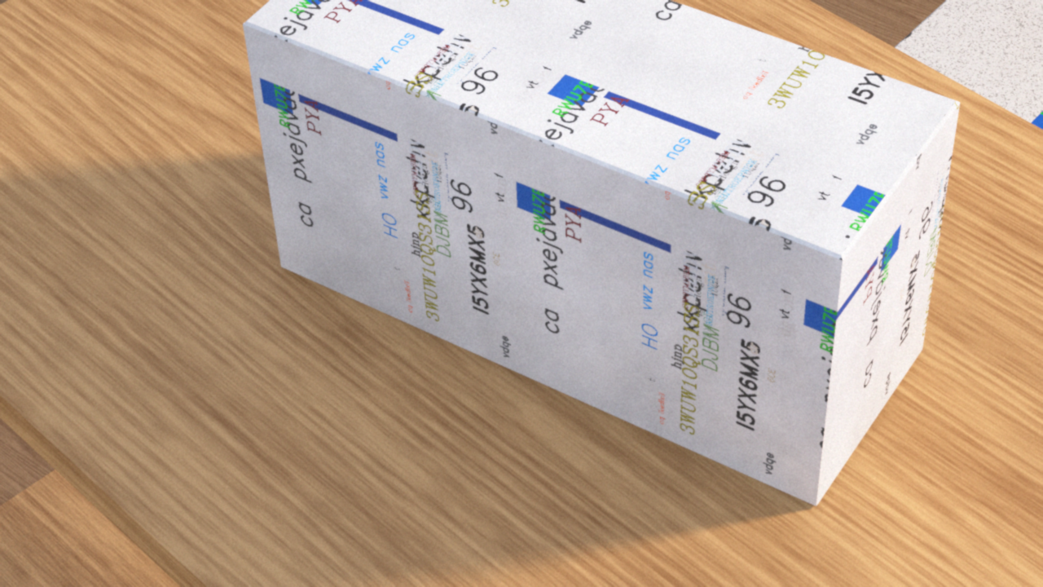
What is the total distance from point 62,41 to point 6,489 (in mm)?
1551

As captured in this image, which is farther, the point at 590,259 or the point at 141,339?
the point at 141,339

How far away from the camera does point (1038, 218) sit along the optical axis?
2.071 feet

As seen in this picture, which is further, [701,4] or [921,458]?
[701,4]

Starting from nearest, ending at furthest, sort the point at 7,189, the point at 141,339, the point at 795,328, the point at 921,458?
the point at 795,328, the point at 921,458, the point at 141,339, the point at 7,189

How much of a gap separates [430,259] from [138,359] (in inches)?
3.61

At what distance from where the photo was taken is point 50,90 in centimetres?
68.8

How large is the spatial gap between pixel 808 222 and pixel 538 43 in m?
0.095

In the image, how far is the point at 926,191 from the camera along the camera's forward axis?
1.751ft

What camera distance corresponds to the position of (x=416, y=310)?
1.971 ft

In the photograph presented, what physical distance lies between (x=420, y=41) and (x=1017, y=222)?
0.197m

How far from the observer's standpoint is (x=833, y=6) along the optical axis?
270.9 centimetres

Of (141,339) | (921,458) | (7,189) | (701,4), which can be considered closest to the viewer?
(921,458)

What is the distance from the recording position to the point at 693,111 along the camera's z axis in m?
0.529

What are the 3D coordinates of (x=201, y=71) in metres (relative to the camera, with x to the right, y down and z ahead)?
(-0.106, -0.073, 0.693)

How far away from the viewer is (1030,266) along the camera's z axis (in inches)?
24.29

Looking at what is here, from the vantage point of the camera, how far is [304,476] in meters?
0.569

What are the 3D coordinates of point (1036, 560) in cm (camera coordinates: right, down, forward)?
(13.3, 6.9, 54.2)

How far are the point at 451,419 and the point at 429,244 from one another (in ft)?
0.160

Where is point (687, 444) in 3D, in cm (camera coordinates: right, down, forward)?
(4.5, 4.1, 57.0)

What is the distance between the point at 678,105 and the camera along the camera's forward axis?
1.741 ft

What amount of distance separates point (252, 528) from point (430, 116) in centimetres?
11.9
